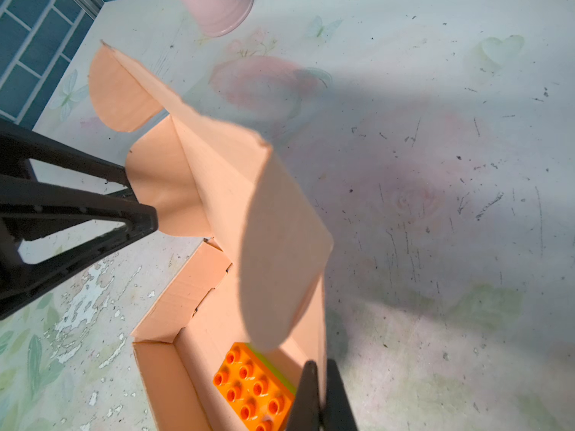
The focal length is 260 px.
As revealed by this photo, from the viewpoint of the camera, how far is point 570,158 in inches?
6.88

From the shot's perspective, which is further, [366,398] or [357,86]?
[357,86]

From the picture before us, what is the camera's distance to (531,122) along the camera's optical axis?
0.637 feet

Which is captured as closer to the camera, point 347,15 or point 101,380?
point 101,380

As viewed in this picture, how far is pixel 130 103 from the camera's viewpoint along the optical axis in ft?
0.508

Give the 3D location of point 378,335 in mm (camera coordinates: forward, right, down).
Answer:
(191, 71, 88)

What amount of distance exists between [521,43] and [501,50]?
17 mm

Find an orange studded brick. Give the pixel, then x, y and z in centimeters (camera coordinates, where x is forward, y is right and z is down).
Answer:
[252, 390], at (18.2, -2.4, 11.6)

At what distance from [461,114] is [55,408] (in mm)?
500

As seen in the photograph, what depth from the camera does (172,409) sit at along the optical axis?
0.211m

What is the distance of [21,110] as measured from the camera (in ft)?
1.897

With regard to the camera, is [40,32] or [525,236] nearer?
[525,236]

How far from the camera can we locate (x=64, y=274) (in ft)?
0.504

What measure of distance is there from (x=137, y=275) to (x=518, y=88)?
1.380 ft

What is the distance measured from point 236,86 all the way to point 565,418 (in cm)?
42.5

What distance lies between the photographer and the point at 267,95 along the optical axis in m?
0.327

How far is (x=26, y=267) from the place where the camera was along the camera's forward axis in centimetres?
14.9

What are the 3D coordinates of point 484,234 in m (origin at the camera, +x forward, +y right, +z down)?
(0.183, 0.153, 0.014)
